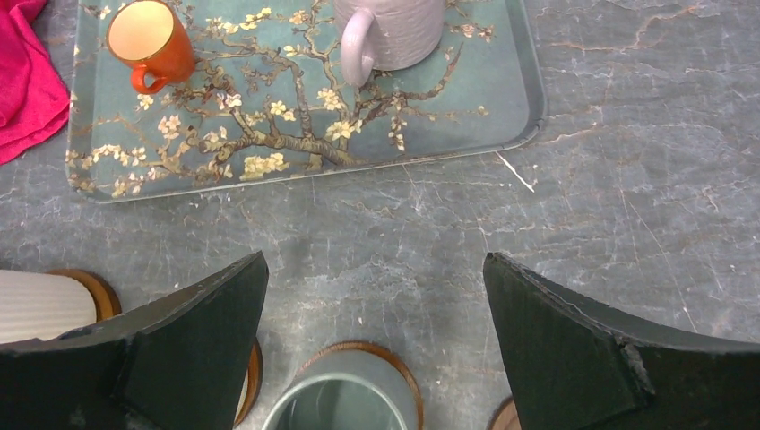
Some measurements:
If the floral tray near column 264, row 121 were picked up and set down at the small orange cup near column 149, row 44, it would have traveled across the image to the left.
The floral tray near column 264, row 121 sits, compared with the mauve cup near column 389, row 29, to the left in the photo.
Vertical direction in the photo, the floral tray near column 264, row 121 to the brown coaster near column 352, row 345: down.
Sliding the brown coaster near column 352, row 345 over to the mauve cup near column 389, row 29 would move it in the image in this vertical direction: up.
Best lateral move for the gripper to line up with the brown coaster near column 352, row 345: left.
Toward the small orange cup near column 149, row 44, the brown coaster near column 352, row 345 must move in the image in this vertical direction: up.
